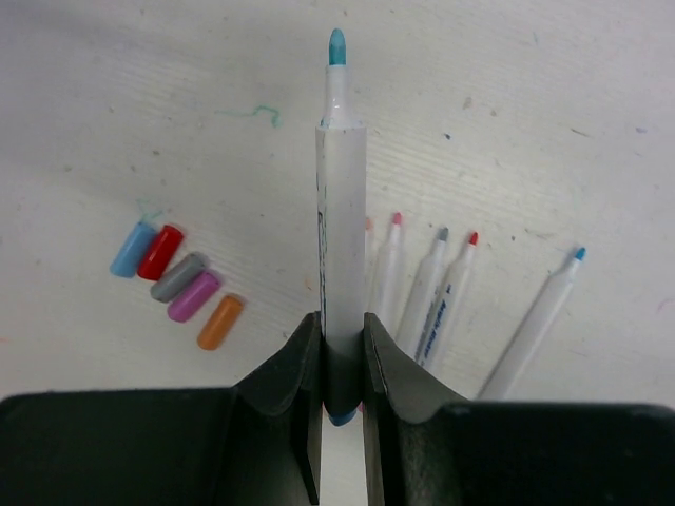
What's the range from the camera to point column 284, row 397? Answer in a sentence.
Looking through the camera, point column 284, row 397 is about 78 millimetres away.
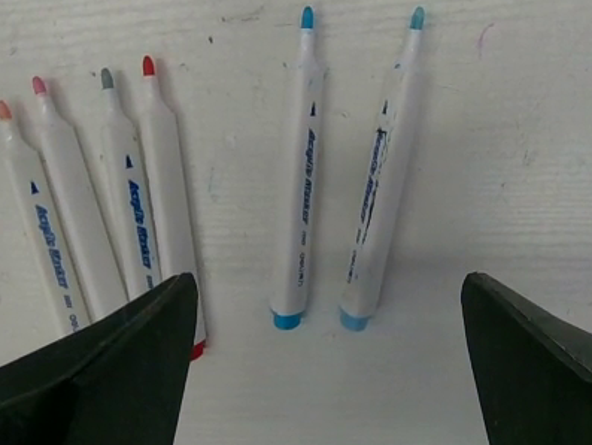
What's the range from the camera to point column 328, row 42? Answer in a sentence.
Looking through the camera, point column 328, row 42 is about 198 millimetres away.
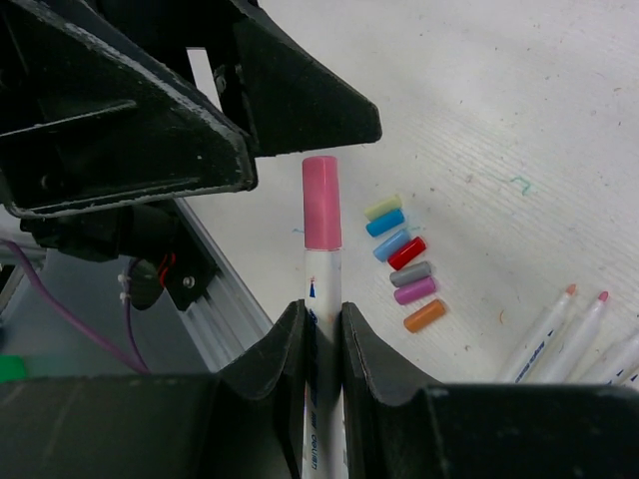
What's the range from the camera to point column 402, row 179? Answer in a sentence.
Looking through the camera, point column 402, row 179 is about 328 millimetres away.
